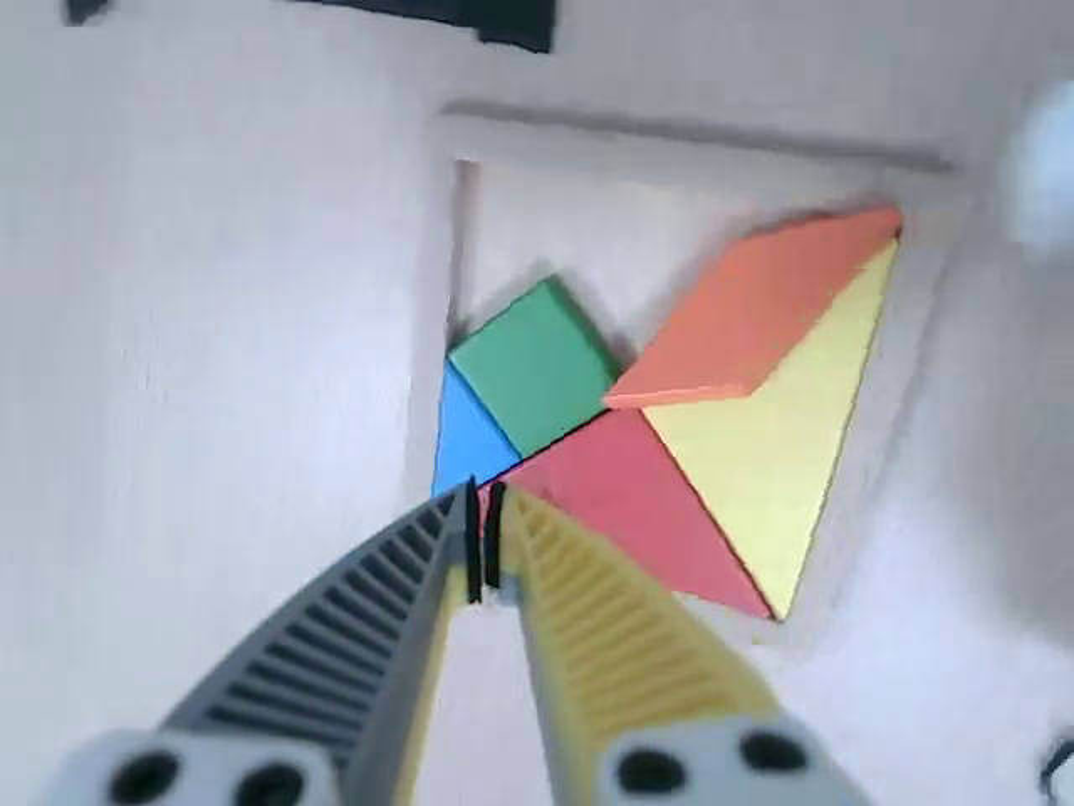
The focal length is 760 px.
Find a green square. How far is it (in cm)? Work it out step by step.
Pixel: (534, 360)
Opposite edges: (500, 313), (581, 424)
Size in the image = √((581 − 500)² + (424 − 313)²) = 137 px
Physical size ≈ 3.6 cm
Depth = focal length × physical size ÷ size in the image = 760 × 3.6 ÷ 137 = 20.0 cm
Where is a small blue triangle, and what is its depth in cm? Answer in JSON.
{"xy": [467, 440], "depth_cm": 21.2}
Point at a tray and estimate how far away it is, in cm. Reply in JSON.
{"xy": [672, 141], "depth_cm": 17.7}
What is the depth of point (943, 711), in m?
0.200
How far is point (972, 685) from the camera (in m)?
0.196
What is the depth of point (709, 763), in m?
0.072
